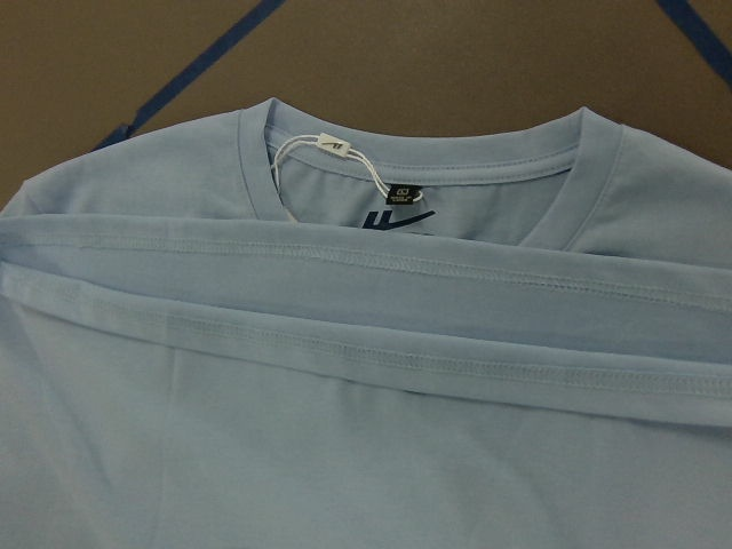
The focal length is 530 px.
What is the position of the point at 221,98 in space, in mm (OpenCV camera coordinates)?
(-83, -99, 300)

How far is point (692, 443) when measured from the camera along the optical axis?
9.22 inches

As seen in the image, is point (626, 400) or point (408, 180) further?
point (408, 180)

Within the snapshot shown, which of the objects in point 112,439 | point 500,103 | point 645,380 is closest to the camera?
point 645,380

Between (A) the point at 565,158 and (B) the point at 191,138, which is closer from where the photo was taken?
(A) the point at 565,158

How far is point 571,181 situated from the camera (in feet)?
0.822

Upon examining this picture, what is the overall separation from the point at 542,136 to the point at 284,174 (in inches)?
5.31

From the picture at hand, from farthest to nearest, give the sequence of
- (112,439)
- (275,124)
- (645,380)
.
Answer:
(112,439), (275,124), (645,380)

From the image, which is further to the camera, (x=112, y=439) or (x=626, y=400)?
(x=112, y=439)

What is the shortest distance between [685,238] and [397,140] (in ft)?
0.469

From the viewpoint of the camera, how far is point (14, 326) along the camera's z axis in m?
0.338

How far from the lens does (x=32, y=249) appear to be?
13.22 inches

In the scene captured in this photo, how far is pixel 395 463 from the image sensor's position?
26.9 centimetres

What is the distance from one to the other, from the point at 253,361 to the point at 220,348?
0.022 m

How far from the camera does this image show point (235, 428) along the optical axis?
294 millimetres

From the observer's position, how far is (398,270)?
0.888 feet

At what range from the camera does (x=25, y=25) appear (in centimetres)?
34.1

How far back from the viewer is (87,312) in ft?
1.060

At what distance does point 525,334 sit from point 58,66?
32.4 cm

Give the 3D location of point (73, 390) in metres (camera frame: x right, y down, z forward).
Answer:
(-0.180, 0.072, 0.324)

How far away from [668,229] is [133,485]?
318 mm

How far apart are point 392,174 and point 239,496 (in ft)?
0.638

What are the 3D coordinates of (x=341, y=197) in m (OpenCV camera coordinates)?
(-0.014, -0.040, 0.280)
